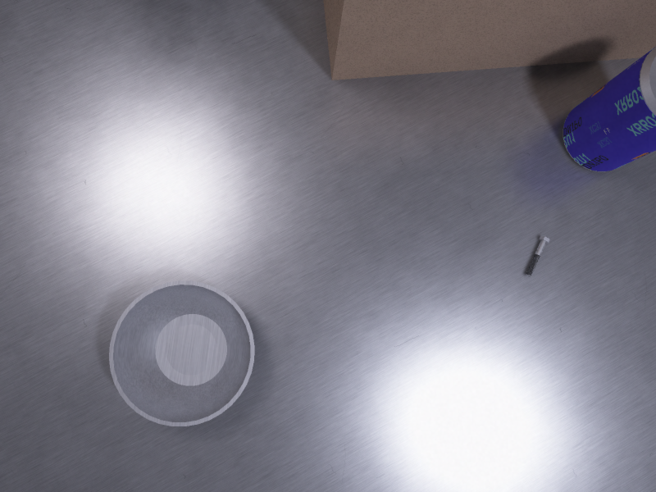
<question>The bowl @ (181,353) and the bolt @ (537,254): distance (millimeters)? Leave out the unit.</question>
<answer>310</answer>
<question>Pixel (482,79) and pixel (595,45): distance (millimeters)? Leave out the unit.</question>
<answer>96</answer>
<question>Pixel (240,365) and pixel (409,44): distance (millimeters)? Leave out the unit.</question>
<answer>287</answer>
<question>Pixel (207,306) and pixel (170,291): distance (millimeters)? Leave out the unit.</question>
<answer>33</answer>
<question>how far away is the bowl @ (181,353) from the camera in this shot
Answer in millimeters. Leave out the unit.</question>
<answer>460</answer>
